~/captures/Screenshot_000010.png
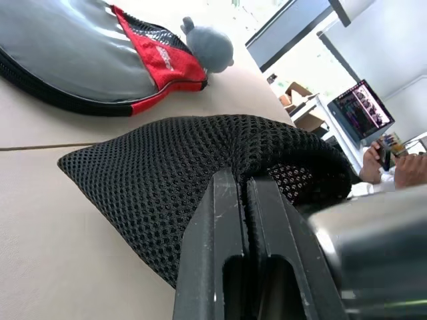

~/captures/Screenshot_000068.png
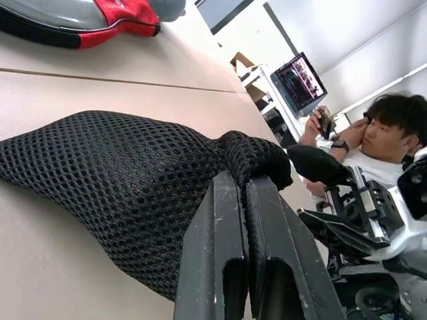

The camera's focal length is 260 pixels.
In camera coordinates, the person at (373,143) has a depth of 90 centimetres.
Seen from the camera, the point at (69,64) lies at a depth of 21 centimetres.
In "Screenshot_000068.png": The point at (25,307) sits 11 centimetres from the camera.
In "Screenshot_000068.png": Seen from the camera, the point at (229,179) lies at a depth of 8 centimetres.
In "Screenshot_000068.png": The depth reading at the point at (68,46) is 22 centimetres.
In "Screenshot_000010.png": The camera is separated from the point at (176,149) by 14 centimetres.
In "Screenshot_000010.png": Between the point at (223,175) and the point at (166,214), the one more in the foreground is the point at (223,175).
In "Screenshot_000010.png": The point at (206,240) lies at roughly 6 centimetres from the camera.
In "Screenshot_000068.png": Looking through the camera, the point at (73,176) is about 11 centimetres away.
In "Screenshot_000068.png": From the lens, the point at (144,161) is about 11 centimetres away.
